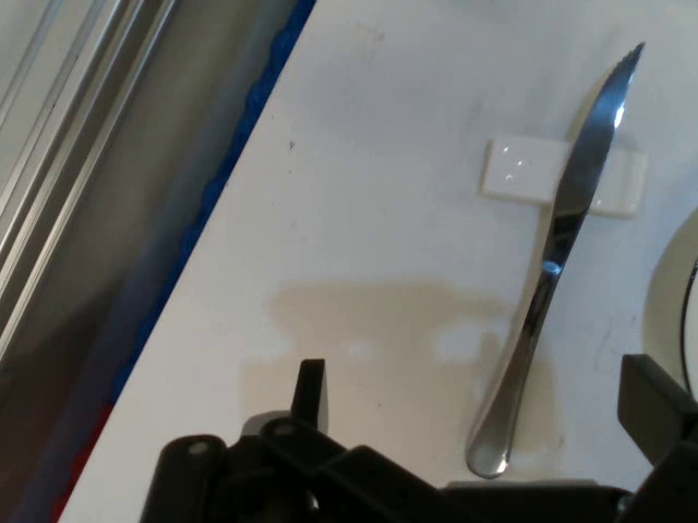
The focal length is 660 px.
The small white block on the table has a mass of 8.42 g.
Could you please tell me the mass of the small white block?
The small white block has a mass of 8.42 g.
If I'm looking through this camera, how far away is the spot at <273, 328>? Use cm.
38.2 cm
Depth reading at the spot at <347, 328>? Use cm.
37.0 cm
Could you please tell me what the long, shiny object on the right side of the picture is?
A metal knife
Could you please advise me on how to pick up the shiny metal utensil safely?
Grasp it by the smooth, rounded handle and keep clear of the serrated blade.
i need the depth for the knife at <551, 274>
Use cm.
33.6 cm
What's the 3D distance the knife at <551, 274> to the spot at <468, 34>? Use cm.
13.8 cm
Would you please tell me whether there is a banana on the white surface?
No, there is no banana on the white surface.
